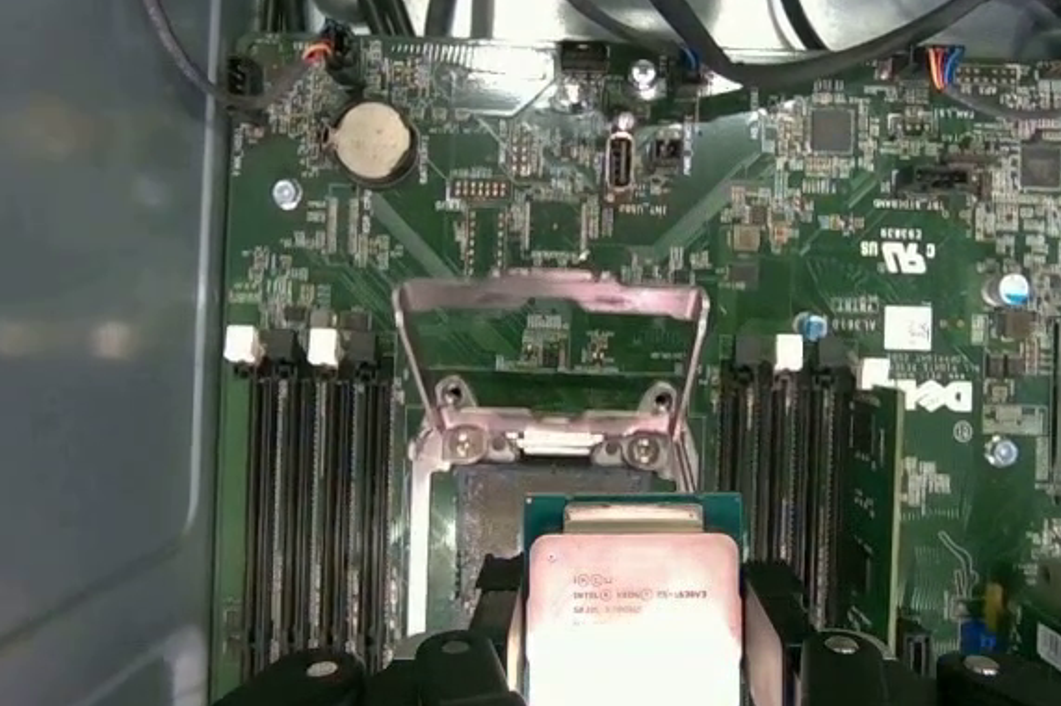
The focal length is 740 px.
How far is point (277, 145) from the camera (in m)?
0.200
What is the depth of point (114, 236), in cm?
15.8
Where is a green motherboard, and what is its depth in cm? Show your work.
Position in the image: (851, 214)
Edge pixels: (227, 366), (1060, 366)
Apparent span = 1060 - 227 = 833 px
Physical span ~ 22.3 cm
Depth = focal length * physical span / apparent span = 740 * 22.3 / 833 = 19.8 cm
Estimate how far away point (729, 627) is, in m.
0.142
